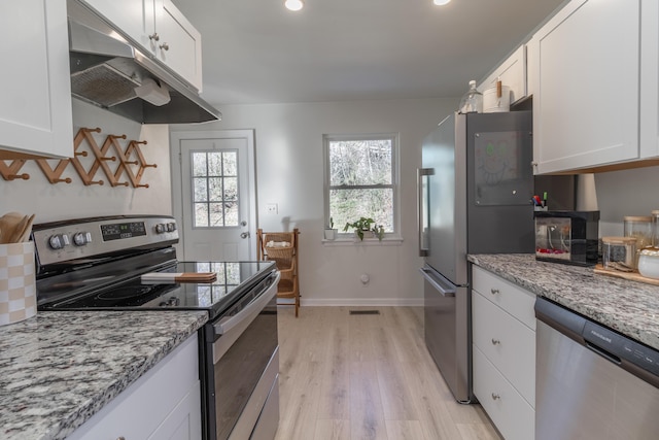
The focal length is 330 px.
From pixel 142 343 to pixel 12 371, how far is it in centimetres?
20

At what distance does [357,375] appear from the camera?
2162 millimetres

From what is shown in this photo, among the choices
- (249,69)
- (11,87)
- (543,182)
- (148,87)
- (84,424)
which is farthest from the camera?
(249,69)

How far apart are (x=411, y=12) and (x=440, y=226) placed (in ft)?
4.26

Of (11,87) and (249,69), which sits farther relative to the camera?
(249,69)

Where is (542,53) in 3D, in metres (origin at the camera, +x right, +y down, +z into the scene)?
(1.03, -0.81, 1.59)

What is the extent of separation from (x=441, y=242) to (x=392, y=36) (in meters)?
1.43

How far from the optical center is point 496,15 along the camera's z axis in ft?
6.61

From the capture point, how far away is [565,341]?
1031mm

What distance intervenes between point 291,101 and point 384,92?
0.99m

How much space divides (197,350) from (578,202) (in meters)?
2.05

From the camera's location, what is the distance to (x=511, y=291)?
1393 mm

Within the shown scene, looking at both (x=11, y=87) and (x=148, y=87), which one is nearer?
(x=11, y=87)

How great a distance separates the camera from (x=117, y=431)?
57 cm

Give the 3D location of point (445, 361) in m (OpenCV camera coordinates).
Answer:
(0.71, 0.87, 2.03)

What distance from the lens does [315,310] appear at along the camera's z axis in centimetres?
351

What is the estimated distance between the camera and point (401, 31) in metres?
2.18

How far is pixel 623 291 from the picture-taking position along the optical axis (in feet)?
3.47

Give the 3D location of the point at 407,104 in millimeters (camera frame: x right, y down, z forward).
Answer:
(840, -1246, 3547)

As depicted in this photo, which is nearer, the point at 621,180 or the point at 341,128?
the point at 621,180

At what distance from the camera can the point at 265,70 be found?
2764mm

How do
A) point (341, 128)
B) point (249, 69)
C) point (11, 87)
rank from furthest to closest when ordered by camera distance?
point (341, 128) → point (249, 69) → point (11, 87)

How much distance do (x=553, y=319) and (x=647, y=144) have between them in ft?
2.08
